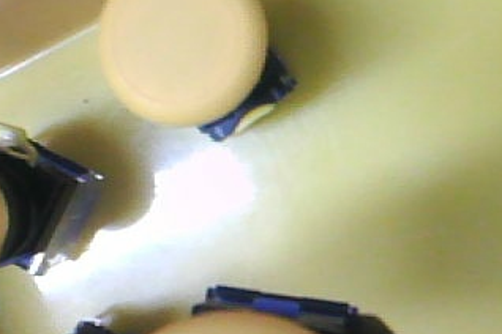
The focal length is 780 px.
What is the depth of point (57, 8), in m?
0.243
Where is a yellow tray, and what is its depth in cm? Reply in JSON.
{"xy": [491, 164], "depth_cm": 24.0}
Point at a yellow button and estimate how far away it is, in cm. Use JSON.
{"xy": [183, 22], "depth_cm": 17.4}
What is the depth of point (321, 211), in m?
0.248
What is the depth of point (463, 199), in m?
0.241
